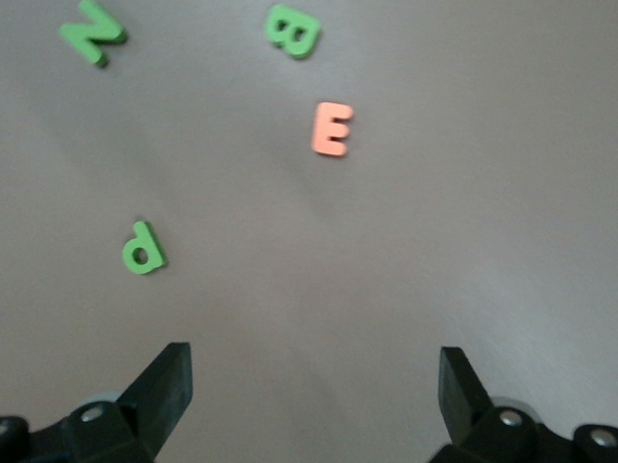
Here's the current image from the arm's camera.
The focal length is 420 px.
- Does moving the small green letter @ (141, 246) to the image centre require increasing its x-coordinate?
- yes
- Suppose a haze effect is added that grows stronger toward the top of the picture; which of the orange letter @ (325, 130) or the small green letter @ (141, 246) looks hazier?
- the orange letter
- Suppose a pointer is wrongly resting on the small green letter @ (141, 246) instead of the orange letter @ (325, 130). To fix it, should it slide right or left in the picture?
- right
